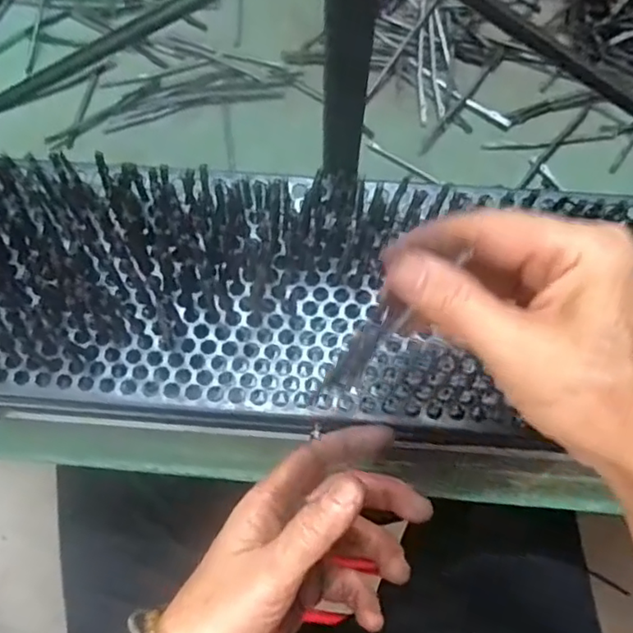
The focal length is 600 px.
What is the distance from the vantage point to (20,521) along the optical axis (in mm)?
964

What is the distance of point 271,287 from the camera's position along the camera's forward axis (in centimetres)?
33.9

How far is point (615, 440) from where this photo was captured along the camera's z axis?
0.668 ft

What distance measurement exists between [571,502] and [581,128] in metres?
0.272

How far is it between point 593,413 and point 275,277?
0.615 feet

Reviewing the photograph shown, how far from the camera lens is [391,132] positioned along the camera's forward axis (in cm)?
47.0

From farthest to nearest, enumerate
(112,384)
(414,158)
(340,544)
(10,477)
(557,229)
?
(10,477)
(414,158)
(112,384)
(340,544)
(557,229)

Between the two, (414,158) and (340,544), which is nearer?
(340,544)

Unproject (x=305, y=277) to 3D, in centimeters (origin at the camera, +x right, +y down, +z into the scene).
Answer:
(-0.7, -1.8, 34.0)

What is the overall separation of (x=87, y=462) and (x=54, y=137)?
244 millimetres

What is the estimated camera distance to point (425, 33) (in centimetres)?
48.6

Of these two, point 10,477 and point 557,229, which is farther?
point 10,477

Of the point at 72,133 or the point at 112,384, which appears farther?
the point at 72,133

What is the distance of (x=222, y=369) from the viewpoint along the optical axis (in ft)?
1.058

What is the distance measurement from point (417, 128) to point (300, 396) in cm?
24.9

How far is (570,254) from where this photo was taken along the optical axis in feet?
0.715

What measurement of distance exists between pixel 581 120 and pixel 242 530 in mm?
389

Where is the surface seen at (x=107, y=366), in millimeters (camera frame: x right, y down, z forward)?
(-114, 30, 322)

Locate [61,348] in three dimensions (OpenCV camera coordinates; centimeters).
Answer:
(-14.0, 2.0, 32.3)

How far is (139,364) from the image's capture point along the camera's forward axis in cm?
32.3

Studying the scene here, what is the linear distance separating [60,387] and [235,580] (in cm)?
14.6

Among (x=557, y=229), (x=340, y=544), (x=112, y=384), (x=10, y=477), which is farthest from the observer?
(x=10, y=477)

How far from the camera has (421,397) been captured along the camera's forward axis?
31.5cm
